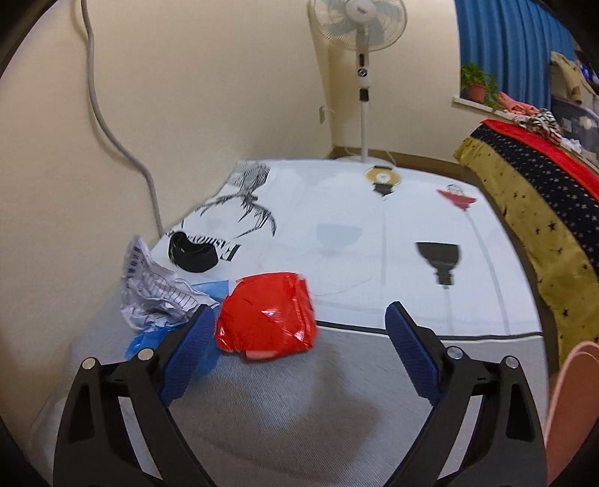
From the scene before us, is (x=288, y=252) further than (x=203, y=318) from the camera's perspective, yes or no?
Yes

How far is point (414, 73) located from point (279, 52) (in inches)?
34.69

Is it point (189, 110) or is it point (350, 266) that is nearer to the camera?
point (350, 266)

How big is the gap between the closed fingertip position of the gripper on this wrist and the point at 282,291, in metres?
0.052

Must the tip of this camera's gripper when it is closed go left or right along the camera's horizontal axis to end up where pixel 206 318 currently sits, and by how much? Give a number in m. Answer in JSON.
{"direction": "left", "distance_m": 0.046}

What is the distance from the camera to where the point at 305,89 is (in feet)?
2.471

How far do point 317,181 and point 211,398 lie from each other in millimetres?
333

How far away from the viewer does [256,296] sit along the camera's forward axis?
6.79 inches

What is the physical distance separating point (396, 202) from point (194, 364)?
31.2 centimetres

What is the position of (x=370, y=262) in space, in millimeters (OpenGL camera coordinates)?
(72, -16, -227)

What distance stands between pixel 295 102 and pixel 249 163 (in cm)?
42.3

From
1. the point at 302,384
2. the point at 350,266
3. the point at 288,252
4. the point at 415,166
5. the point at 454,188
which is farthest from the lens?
the point at 415,166

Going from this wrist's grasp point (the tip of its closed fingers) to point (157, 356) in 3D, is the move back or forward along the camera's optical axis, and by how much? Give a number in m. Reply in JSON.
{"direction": "back", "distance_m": 0.065}

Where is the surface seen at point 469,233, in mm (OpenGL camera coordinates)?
(220, 16, -240)

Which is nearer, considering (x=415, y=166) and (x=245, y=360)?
(x=245, y=360)

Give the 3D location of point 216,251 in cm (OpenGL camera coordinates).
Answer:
(-9.8, -0.6, -26.0)

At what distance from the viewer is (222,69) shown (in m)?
0.319

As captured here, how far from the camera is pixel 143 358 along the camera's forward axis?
6.2 cm

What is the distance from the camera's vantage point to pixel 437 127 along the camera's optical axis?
41.43 inches

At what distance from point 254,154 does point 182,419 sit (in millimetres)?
520

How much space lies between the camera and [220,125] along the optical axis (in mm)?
365

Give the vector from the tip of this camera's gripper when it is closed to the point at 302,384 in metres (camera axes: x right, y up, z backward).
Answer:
(0.001, -0.061, -0.013)

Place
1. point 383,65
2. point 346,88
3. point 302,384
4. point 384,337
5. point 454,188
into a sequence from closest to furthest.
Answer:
point 302,384 < point 384,337 < point 454,188 < point 383,65 < point 346,88

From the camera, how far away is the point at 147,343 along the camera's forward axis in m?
0.141

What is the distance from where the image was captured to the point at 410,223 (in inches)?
10.58

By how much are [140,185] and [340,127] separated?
1.285 m

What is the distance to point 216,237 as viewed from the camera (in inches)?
11.06
